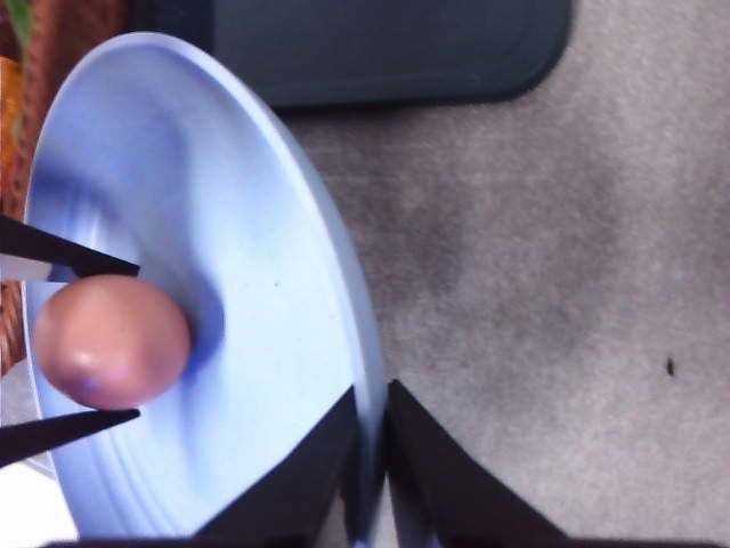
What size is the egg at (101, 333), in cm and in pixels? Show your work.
True size ≈ 4.7 cm
Edges: (49, 299), (172, 381)
Size in the image = √((172 − 49)² + (381 − 299)²) = 148 px
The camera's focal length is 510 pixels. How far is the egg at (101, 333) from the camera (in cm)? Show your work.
Depth = focal length × true size / size in the image = 510 × 4.7 / 148 = 16.2 cm
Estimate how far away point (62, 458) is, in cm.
20.5
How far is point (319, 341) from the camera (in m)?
0.136
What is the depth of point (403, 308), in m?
0.216
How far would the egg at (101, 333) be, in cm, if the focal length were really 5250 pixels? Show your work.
Depth = focal length × true size / size in the image = 5250 × 4.7 / 148 = 166.7 cm
